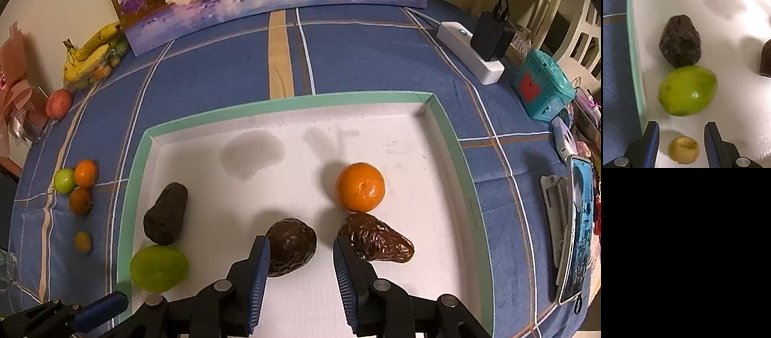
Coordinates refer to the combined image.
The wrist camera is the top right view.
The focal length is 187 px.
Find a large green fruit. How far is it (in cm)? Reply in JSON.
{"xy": [687, 90], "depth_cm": 13.4}
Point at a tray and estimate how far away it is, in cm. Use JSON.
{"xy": [634, 46], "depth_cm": 14.9}
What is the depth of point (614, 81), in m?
0.162
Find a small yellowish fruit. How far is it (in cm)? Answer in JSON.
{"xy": [683, 150], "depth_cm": 13.4}
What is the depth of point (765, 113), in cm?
17.7
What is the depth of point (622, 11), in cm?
18.5
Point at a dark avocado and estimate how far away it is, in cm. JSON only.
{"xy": [680, 41], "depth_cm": 14.9}
